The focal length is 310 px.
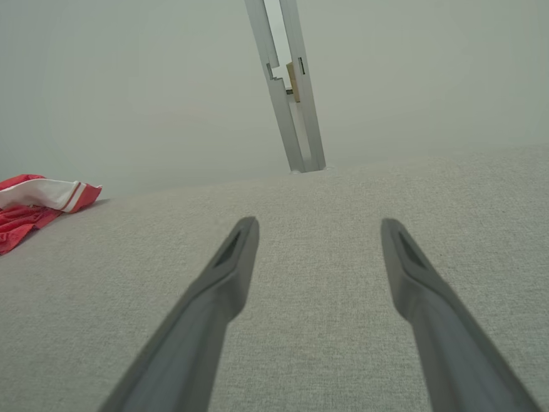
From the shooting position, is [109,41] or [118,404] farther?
[109,41]

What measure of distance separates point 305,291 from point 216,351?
0.647ft

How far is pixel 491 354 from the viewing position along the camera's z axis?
5.8 centimetres

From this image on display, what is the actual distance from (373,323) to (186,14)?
71.7cm

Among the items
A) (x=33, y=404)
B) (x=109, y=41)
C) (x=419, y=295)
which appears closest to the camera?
(x=419, y=295)

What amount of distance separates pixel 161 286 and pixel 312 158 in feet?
1.810

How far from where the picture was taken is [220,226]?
1.259 feet

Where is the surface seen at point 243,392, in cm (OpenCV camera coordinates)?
(-2.0, 12.4, 20.9)

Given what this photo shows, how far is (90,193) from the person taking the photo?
57.7 centimetres

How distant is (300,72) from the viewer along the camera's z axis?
2.223ft

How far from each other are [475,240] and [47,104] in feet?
3.335

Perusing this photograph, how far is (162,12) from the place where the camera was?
0.676 meters

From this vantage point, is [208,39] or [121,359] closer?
[121,359]

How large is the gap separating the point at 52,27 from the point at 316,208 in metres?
0.793

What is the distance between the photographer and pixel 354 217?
332 millimetres

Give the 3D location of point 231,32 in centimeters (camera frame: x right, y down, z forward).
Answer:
(-9.2, -37.5, 66.9)

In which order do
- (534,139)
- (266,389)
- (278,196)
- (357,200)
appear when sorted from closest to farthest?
(266,389) → (357,200) → (278,196) → (534,139)

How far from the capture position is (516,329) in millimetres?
187

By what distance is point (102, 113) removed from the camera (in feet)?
2.737

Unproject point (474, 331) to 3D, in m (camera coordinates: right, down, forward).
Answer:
(0.043, 0.027, 0.063)

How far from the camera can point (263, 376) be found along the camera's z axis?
0.213 m

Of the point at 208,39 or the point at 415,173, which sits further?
the point at 208,39

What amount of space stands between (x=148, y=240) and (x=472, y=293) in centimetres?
35.5
